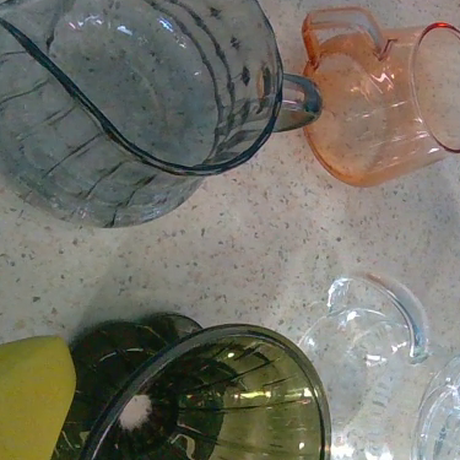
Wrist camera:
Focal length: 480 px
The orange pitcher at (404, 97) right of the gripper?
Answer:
Yes.
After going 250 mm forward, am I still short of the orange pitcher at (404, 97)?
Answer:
No.
